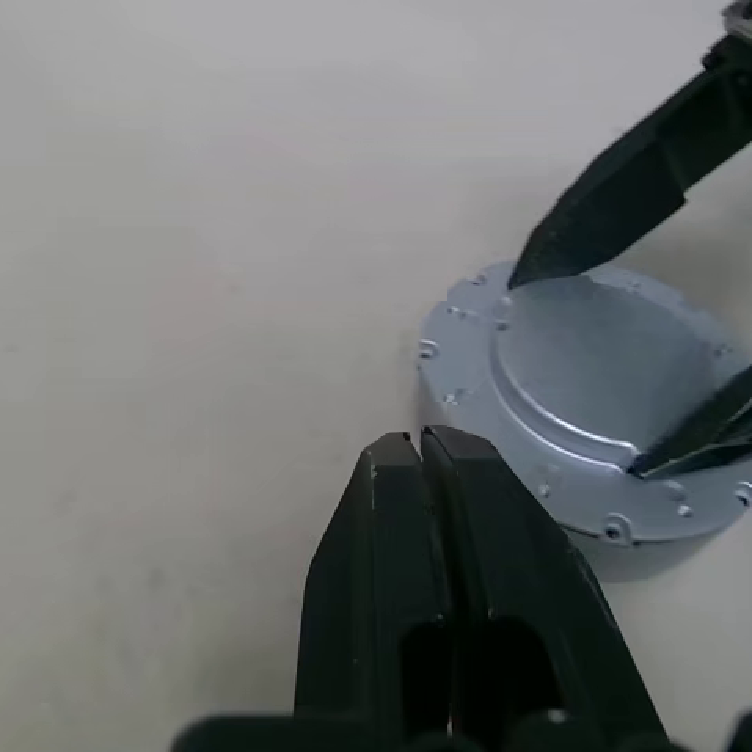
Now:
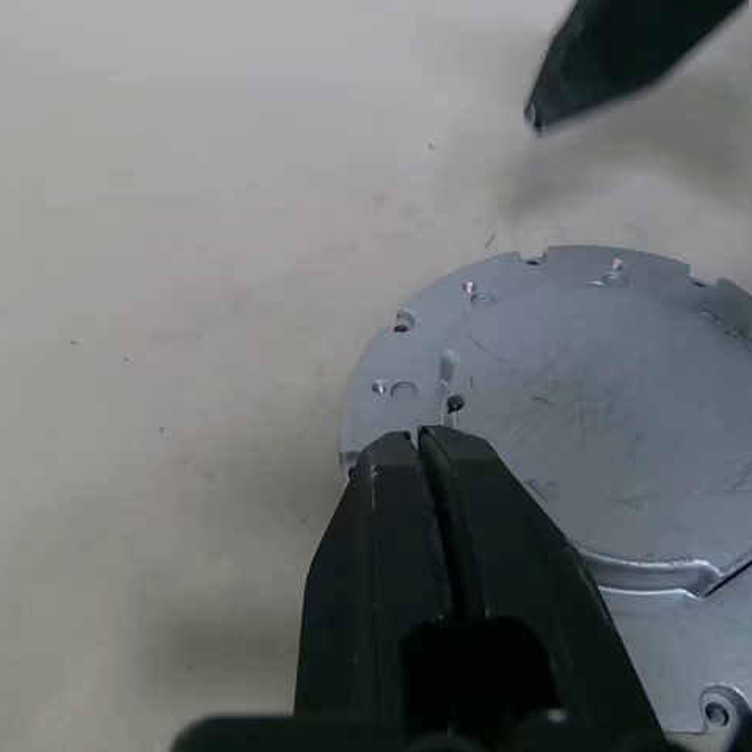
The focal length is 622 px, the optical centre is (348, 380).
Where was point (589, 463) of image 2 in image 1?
[594, 400]
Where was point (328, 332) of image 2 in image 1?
[414, 308]
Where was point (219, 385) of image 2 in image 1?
[326, 330]
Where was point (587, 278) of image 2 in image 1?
[618, 288]
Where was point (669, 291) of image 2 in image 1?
[678, 305]
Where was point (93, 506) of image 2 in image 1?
[224, 392]
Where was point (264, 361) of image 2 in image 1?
[362, 320]
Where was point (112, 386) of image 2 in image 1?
[246, 318]
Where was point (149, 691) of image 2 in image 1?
[251, 514]
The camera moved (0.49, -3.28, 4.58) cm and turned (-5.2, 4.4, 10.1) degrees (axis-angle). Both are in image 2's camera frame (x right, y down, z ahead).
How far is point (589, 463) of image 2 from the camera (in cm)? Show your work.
Same point in image 1: (594, 400)
Lens distortion: small
Corrected for the turn = (594, 400) rotated by (5.2, -4.4, -10.1) degrees = (536, 306)
Shift in y = 306 − 463 = -157 px
Pixels from centre = 306 − 380 = -74 px
Depth = (focal length × move down − pixels from centre × move ahead) / shift = (622 × (-3.28) − (-74) × 4.58) / (-157) = (-2040.16 − (-338.92)) / (-157) = -1701.24 / (-157) = 10.8 cm
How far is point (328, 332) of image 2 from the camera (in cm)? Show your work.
Same point in image 1: (414, 308)
Lens distortion: small
Corrected for the turn = (414, 308) rotated by (5.2, -4.4, -10.1) degrees = (348, 244)
Shift in y = 244 − 332 = -88 px
Pixels from centre = 244 − 380 = -136 px
Depth = (focal length × move down − pixels from centre × move ahead) / shift = (622 × (-3.28) − (-136) × 4.58) / (-88) = (-2040.16 − (-622.88)) / (-88) = -1417.28 / (-88) = 16.1 cm
